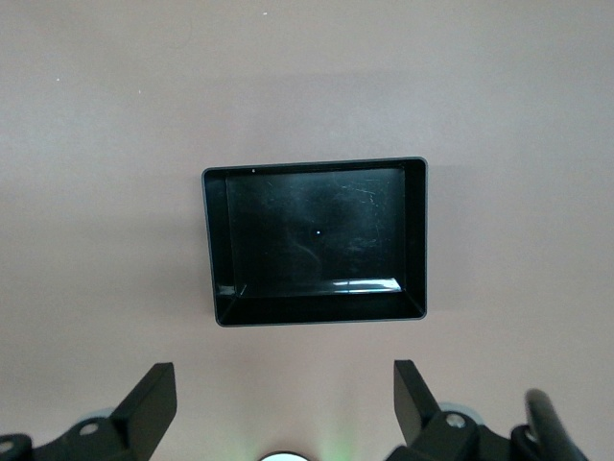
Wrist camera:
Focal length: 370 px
Pixel <278, 150> is at a depth of 24.5 inches.
The z-distance from the camera to pixel <269, 77> is 23.7 inches.
Looking through the camera, pixel <399, 147> is about 24.2 inches away.
The scene depth at pixel <595, 322> is 25.6 inches.
Pixel <295, 445> appears at a camera distance of 28.3 inches.
The Euclidean distance from pixel <399, 147> to pixel <269, 77> measures 9.5 inches.
